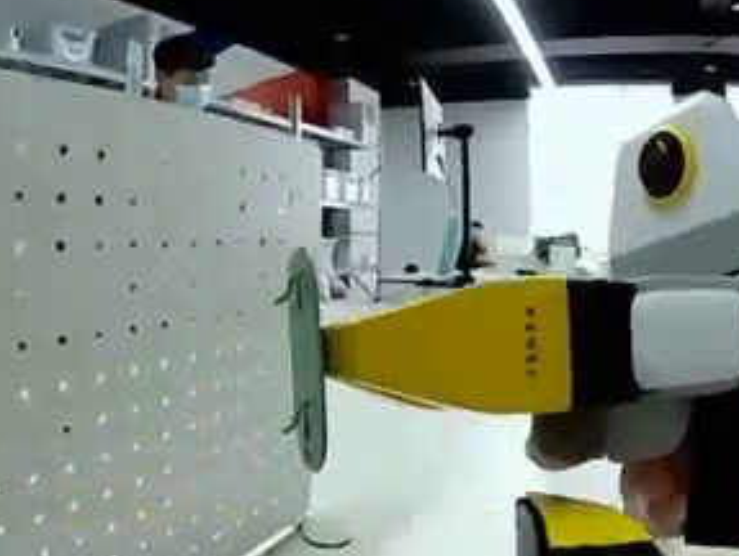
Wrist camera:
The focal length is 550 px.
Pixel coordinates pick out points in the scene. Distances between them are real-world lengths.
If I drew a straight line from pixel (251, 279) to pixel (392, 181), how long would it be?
5.4 metres.
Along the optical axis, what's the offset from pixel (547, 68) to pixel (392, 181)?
0.8 metres.
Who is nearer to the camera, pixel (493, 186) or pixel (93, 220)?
Pixel (93, 220).
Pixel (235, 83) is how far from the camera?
4.0 metres.
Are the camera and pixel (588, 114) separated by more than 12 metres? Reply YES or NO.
NO.
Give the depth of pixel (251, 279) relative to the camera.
0.4 metres.
